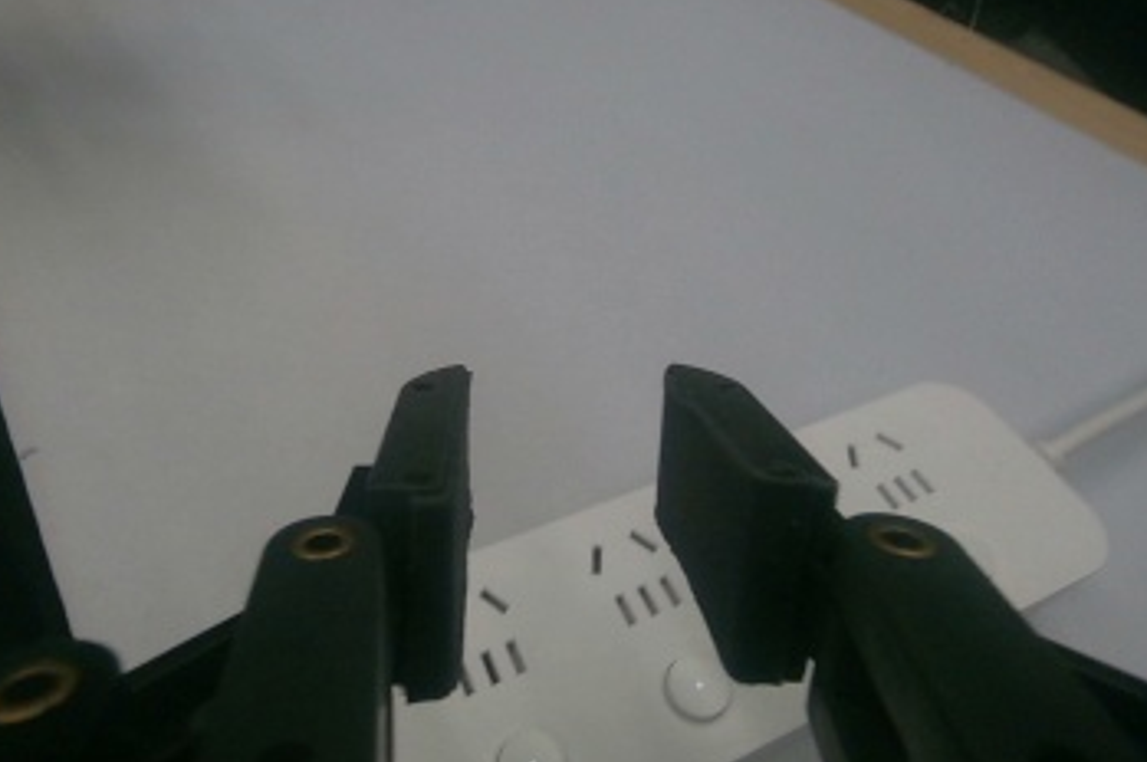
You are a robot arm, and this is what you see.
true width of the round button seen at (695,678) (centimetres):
1.5
